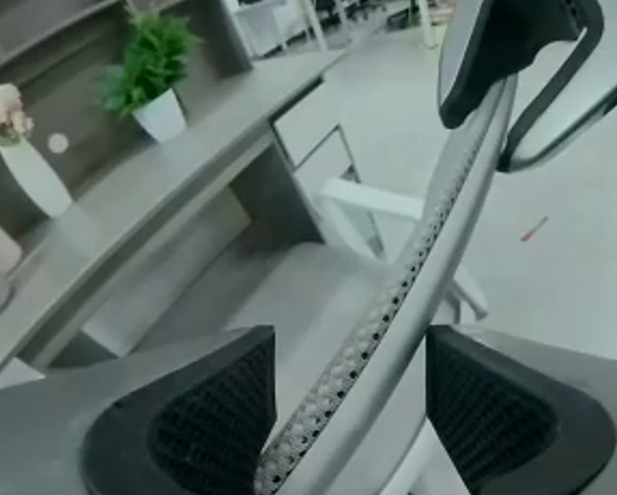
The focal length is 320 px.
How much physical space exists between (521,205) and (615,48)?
117.2 cm

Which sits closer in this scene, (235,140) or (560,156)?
(235,140)

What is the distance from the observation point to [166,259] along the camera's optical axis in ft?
3.196

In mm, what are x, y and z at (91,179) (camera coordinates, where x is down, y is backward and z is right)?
(-146, -727, -544)

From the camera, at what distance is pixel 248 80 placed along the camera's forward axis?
81.5 cm

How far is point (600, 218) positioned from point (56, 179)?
5.152 ft

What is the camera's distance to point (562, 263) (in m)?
0.854

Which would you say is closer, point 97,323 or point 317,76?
point 317,76

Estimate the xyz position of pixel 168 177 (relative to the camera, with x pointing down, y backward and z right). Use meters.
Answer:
(-0.119, -0.560, -0.255)

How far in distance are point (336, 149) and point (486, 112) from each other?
75.5cm

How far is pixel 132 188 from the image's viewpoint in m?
0.590

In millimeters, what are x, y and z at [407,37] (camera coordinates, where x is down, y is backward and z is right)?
(-2044, -2657, 967)

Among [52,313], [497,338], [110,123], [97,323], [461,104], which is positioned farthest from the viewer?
[97,323]

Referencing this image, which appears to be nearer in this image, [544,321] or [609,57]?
[609,57]

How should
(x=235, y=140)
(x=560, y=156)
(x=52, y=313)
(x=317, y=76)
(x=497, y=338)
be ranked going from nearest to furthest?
1. (x=497, y=338)
2. (x=52, y=313)
3. (x=235, y=140)
4. (x=317, y=76)
5. (x=560, y=156)

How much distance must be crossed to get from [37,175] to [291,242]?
0.685 m

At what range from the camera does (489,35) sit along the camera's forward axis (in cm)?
12.8

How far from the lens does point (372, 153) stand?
5.320 ft

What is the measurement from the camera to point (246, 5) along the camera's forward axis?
3047 mm

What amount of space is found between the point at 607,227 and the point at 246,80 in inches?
48.99

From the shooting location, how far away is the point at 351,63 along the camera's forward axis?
8.680 feet

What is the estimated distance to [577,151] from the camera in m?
1.052

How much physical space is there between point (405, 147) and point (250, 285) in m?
1.100
